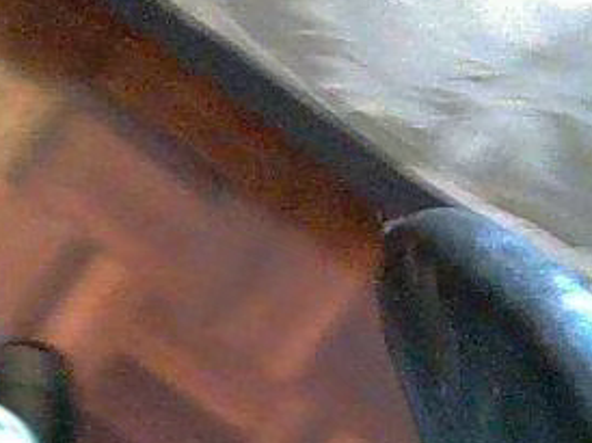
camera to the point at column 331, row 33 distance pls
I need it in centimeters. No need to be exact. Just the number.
37
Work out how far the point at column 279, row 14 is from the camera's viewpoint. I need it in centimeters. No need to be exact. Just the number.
39
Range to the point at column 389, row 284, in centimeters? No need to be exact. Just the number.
10
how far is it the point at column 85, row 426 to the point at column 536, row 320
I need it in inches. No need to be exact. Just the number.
25
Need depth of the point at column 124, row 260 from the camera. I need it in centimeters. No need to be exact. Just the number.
67
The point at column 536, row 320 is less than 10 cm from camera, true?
Yes
